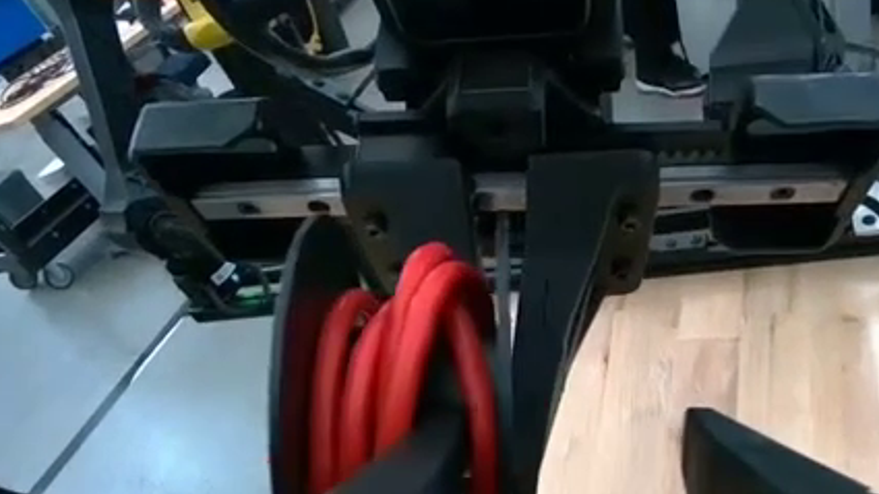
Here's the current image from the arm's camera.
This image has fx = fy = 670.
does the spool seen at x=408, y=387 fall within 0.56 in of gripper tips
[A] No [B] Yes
[A] No

